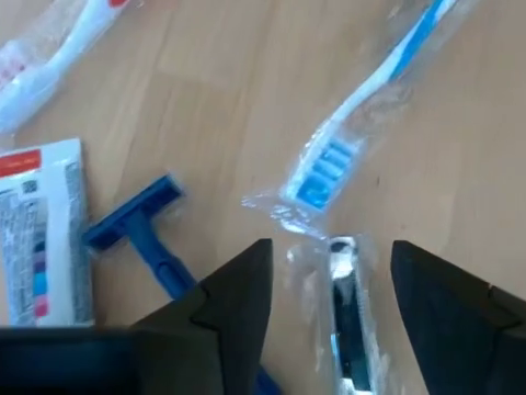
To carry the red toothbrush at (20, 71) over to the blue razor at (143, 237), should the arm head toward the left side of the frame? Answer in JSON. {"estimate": "no"}
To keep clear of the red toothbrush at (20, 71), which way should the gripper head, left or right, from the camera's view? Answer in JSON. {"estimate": "right"}
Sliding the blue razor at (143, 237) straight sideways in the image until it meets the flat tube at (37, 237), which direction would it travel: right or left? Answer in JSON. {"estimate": "left"}
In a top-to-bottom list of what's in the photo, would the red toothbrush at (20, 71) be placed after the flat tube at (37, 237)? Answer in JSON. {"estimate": "no"}
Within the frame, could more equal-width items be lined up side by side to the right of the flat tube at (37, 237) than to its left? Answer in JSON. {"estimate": "yes"}
